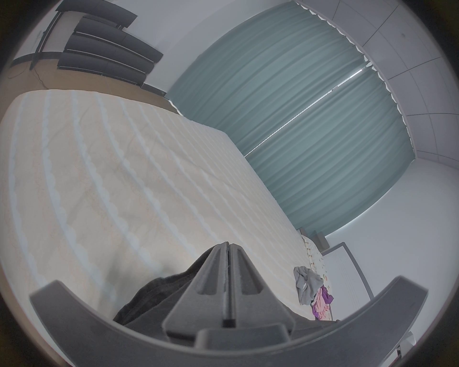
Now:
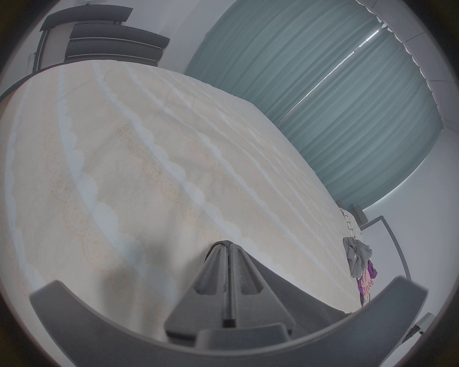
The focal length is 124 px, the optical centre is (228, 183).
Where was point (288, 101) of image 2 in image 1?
[261, 132]
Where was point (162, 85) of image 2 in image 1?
[128, 130]
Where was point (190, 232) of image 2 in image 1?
[126, 265]
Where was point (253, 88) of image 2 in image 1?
[231, 116]
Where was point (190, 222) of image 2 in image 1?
[127, 259]
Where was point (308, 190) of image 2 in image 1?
[256, 225]
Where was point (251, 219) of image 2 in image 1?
[174, 259]
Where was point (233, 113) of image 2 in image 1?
[193, 152]
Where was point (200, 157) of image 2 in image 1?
[141, 210]
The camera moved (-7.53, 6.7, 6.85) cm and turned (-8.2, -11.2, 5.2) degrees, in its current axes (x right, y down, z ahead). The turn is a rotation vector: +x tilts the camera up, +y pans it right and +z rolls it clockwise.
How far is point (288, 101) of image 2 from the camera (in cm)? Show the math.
Match in image 1: (261, 132)
Lens distortion: too large to triangulate
Depth by eye ≈ 118.1 cm
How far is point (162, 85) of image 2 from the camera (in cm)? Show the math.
Match in image 1: (128, 130)
Lens distortion: too large to triangulate
Depth by eye ≈ 22.1 cm
